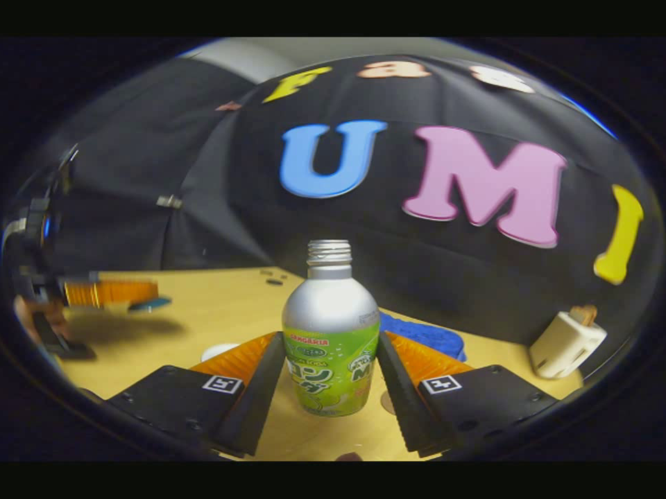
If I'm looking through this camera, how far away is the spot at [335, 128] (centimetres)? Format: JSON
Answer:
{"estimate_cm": 53.9}
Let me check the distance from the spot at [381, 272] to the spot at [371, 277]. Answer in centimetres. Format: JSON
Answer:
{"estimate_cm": 3.2}
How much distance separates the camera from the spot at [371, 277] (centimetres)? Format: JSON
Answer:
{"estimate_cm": 56.8}
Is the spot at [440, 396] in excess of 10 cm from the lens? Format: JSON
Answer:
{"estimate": false}
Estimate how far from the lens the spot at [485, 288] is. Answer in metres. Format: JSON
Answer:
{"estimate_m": 0.418}
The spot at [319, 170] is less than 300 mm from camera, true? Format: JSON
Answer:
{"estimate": false}
